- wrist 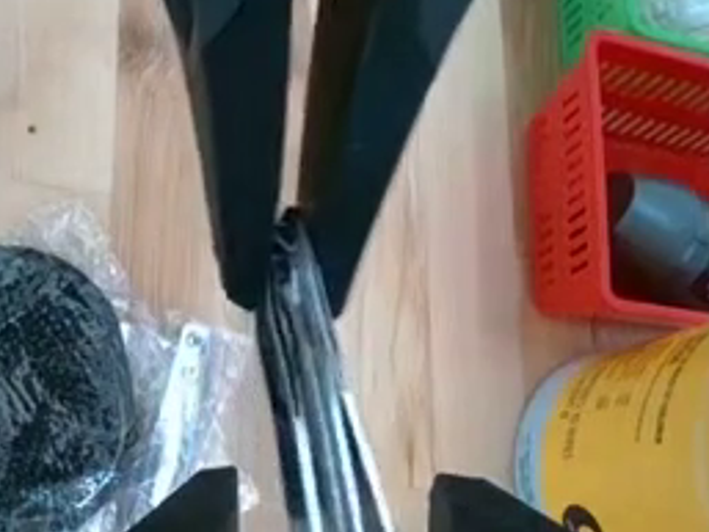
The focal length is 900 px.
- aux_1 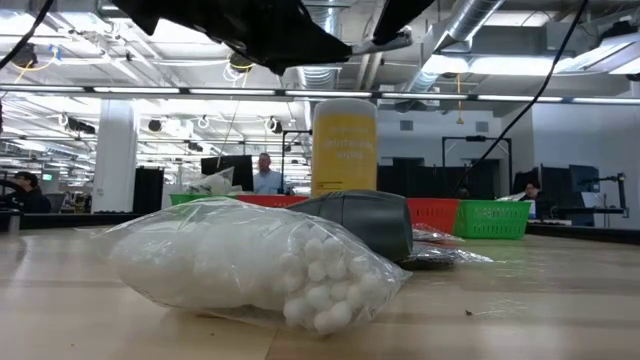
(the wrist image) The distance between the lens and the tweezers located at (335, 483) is 107 millimetres.
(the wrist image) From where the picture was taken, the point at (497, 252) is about 393 millimetres away.
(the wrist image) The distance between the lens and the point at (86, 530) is 273 millimetres.
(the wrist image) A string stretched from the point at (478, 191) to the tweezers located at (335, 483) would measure 300 millimetres.
